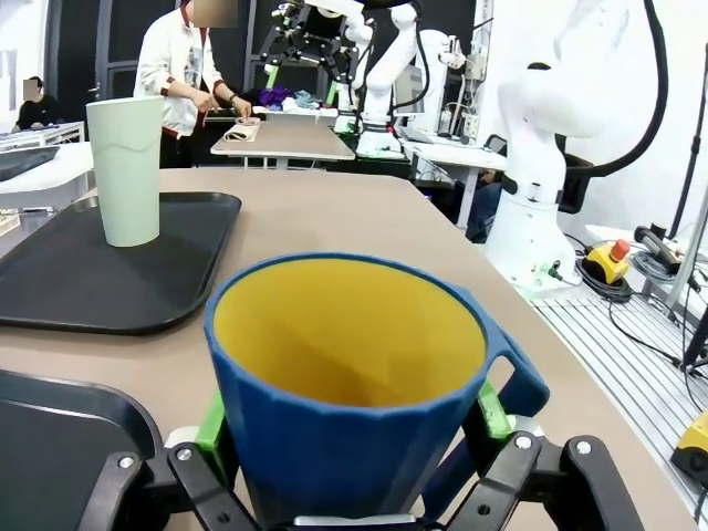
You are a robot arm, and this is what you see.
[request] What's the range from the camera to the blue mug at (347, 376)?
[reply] About 5.7 in
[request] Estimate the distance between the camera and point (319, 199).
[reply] About 24.2 in
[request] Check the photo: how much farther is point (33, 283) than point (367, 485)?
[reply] About 8.4 in
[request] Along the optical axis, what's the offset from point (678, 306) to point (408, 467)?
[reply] About -22.6 in
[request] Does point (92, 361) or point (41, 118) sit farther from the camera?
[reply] Point (41, 118)
